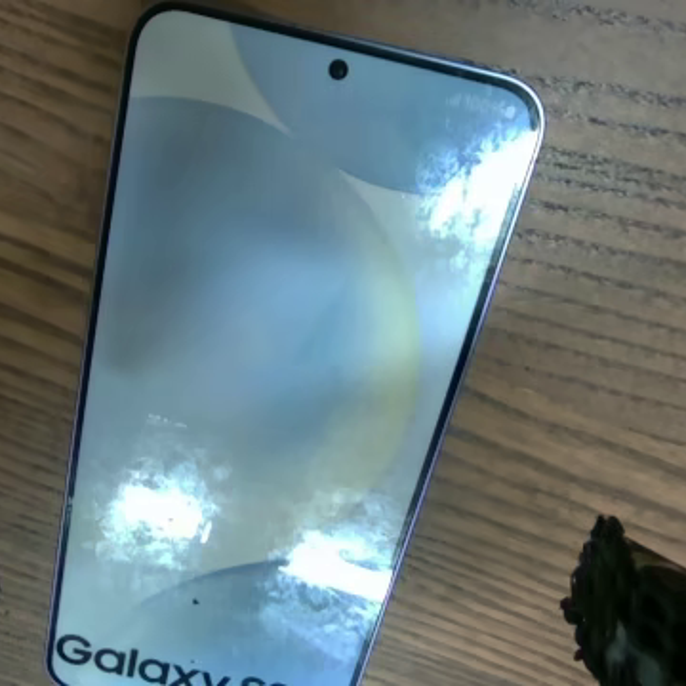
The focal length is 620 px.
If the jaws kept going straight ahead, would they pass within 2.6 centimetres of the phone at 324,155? no
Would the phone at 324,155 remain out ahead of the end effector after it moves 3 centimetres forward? yes
